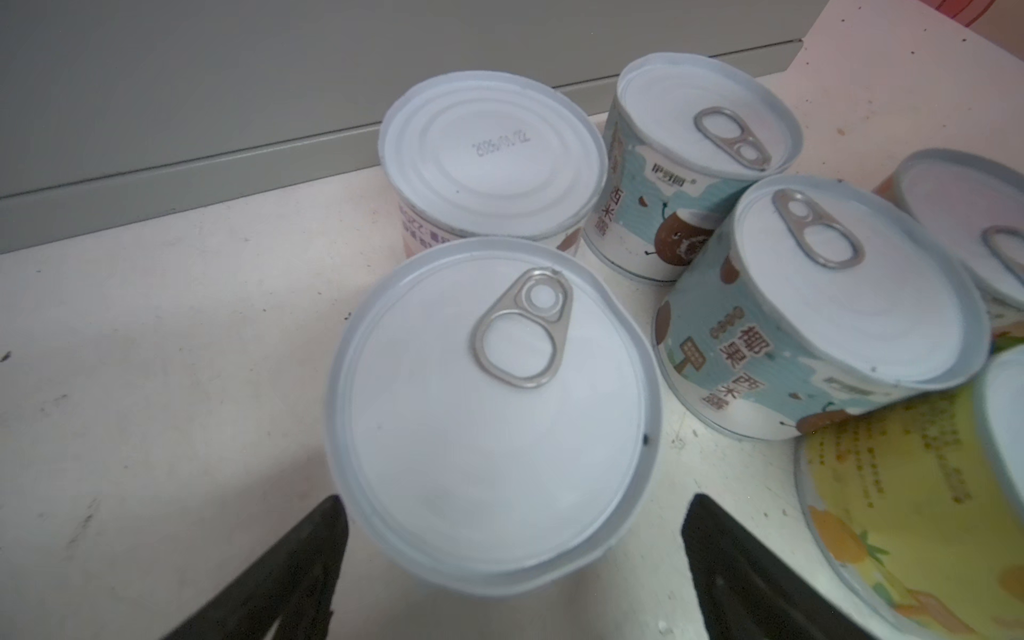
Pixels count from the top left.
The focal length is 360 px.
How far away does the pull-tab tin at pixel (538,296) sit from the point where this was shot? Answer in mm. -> 94 millimeters or so.
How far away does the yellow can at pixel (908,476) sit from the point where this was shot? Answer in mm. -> 103 millimeters or so.
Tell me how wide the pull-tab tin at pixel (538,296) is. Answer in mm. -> Around 22 millimeters, I'd say.
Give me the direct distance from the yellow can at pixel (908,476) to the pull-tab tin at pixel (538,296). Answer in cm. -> Roughly 11.8 centimeters in a straight line.
